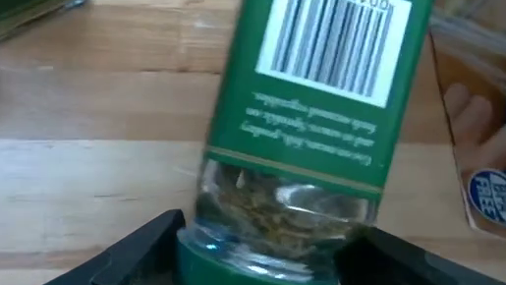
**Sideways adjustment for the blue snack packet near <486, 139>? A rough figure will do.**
Right by 8 cm

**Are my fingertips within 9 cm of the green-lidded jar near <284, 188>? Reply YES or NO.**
YES

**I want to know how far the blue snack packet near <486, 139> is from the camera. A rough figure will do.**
Around 10 cm

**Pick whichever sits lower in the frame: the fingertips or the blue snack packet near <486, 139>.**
The fingertips

